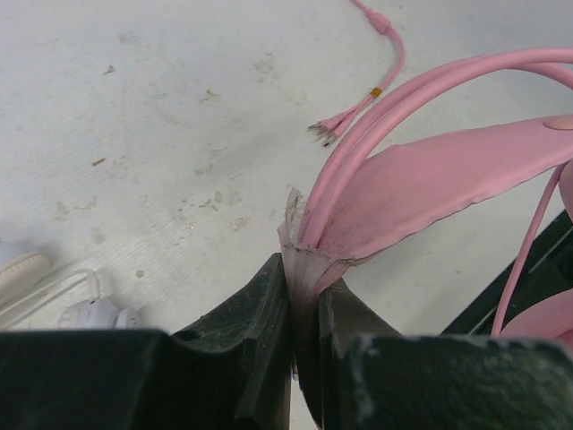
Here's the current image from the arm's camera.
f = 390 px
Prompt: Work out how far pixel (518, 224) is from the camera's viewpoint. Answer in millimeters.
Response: approximately 461 millimeters

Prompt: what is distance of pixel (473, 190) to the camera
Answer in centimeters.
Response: approximately 11.6 centimeters

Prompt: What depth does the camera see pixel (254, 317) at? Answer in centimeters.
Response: approximately 8.6 centimeters

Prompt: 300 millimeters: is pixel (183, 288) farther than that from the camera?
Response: yes

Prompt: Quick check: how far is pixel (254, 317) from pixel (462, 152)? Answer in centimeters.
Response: approximately 9.1 centimeters

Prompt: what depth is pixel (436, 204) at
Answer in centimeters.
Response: approximately 11.5 centimeters

